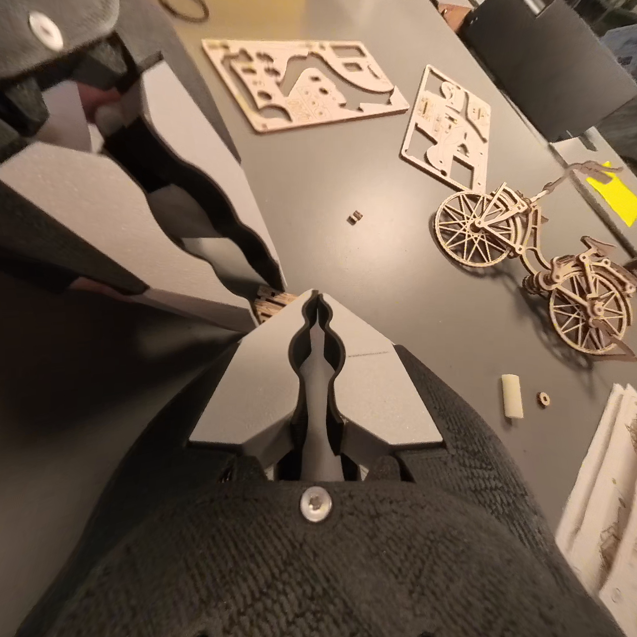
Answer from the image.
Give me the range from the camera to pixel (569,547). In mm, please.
157 millimeters
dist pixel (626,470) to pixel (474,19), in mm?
610 millimeters
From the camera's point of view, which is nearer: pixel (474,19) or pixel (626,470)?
pixel (626,470)
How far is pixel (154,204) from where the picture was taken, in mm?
132 millimeters
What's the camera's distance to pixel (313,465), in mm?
134 millimeters
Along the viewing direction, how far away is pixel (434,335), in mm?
184 millimeters
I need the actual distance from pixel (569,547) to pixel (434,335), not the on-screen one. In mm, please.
143 millimeters
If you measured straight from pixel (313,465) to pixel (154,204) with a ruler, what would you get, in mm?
152 millimeters
